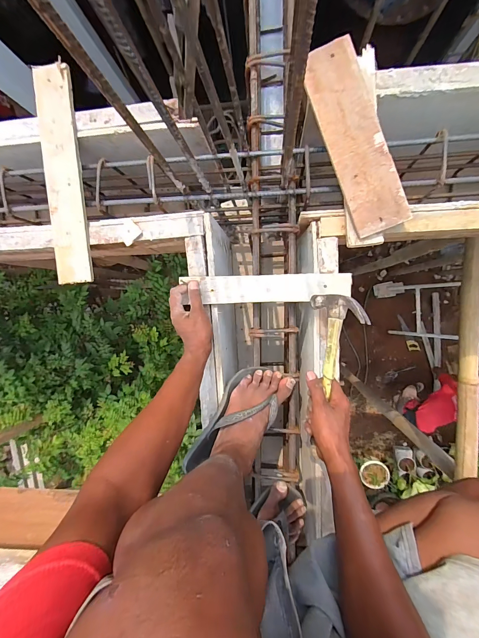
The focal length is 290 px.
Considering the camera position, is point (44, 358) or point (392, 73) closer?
point (392, 73)

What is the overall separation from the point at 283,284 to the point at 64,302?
2.142 meters

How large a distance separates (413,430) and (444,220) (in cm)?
137.7

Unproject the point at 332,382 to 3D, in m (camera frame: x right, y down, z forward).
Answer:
(0.162, 0.110, 0.509)

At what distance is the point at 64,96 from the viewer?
60.3 centimetres

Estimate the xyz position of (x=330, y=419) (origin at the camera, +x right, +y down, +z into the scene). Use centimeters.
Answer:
(14.5, 16.0, 46.2)

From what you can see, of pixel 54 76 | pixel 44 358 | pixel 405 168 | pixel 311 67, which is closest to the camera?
pixel 311 67

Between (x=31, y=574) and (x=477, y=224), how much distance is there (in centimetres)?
75.1

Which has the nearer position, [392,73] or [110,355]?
[392,73]

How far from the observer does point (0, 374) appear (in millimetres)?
1723

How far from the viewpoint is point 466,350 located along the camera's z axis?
3.376 feet

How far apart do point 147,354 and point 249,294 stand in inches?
58.83

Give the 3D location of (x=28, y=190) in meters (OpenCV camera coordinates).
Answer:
(-0.627, -0.384, 0.866)

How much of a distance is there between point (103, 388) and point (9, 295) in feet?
3.403

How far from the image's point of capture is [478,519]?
1.308ft

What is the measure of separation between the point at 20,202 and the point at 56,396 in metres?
1.393

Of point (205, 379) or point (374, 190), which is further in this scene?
point (205, 379)

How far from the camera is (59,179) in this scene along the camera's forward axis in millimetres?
622

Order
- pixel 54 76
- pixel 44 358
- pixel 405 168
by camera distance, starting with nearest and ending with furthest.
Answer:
pixel 54 76, pixel 405 168, pixel 44 358

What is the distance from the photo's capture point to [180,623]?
13.9 cm

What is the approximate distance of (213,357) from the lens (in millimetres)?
615

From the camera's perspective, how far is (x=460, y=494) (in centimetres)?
42.8

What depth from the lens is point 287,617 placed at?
0.285 metres
